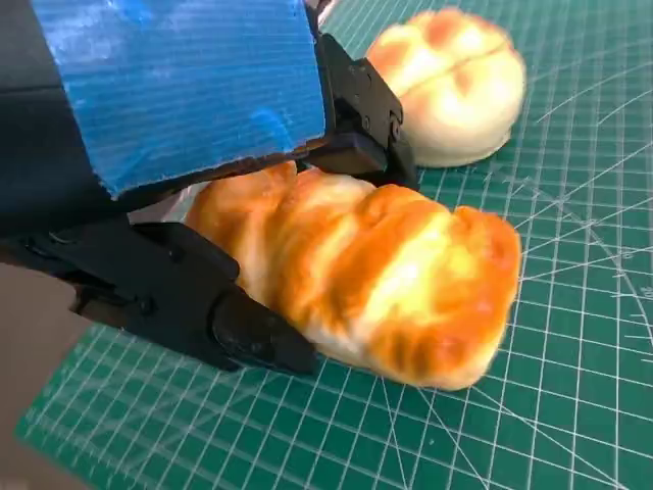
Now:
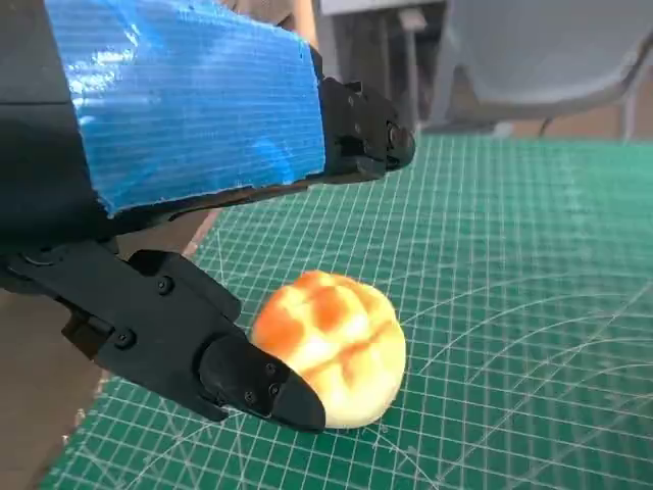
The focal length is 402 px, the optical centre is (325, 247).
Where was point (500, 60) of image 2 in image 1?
out of view
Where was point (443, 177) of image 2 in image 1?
out of view
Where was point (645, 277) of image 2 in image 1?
out of view
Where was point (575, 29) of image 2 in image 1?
out of view
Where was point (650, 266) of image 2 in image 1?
out of view
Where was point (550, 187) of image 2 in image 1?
out of view
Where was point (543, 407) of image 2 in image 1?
out of view
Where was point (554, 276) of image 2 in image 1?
out of view
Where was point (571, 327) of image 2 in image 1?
out of view
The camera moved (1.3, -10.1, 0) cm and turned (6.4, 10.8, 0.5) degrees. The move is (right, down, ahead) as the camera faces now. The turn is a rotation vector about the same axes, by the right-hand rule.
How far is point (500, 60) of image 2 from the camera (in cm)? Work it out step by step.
Match in image 1: out of view, so can't triangulate
Depth ≈ 72.2 cm
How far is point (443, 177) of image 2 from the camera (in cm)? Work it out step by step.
Match in image 1: out of view, so can't triangulate
Depth ≈ 31.3 cm
